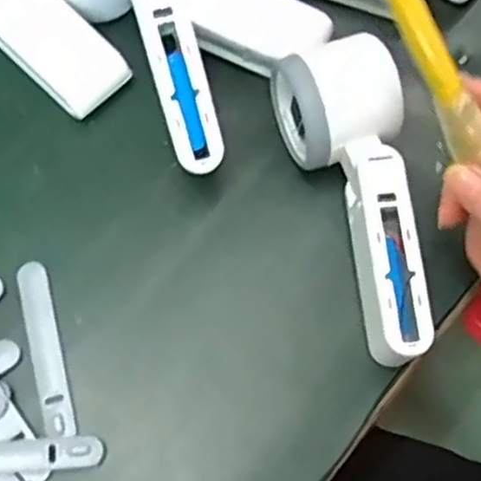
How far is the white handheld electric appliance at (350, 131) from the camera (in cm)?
35.4
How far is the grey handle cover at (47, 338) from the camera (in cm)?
34.7
